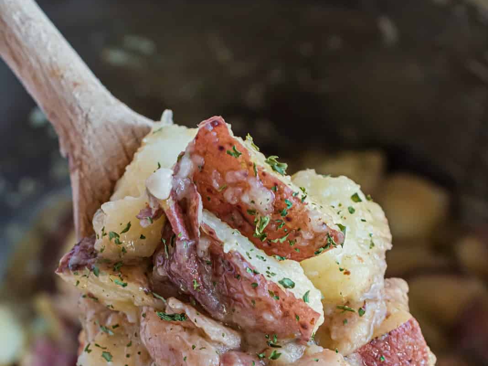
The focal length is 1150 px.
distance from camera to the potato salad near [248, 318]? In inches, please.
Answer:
10.2 in
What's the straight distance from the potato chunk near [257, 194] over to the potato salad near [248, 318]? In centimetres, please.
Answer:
2.9 cm
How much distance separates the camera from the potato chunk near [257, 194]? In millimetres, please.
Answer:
249 mm
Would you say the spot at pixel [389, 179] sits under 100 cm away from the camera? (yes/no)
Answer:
Yes
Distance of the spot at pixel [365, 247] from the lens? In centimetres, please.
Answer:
27.6 cm
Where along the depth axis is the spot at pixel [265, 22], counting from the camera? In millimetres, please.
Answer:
482 mm
